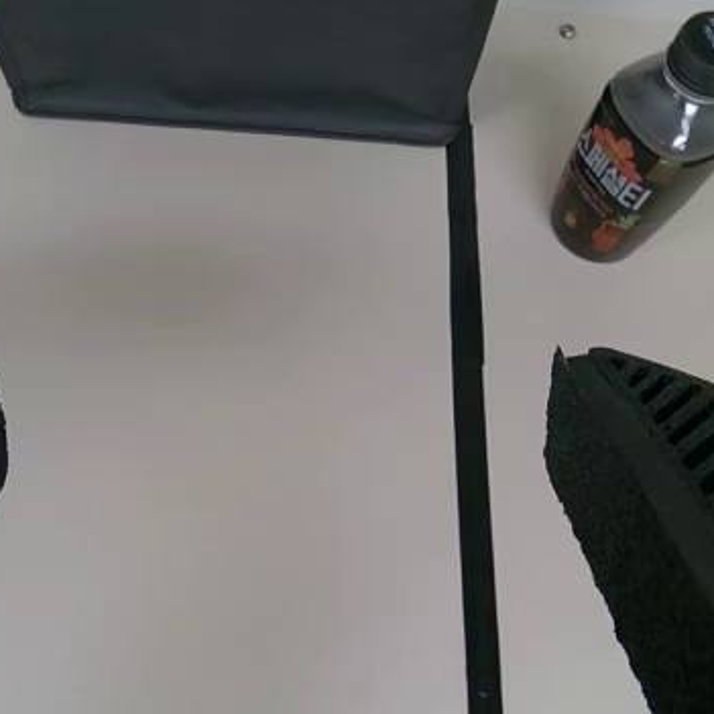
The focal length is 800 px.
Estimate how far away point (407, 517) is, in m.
0.43
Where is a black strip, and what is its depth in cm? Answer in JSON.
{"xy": [464, 251], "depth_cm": 50.5}
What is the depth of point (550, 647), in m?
0.41
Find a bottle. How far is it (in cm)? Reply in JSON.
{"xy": [668, 119], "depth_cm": 39.5}
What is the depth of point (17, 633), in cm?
39.3
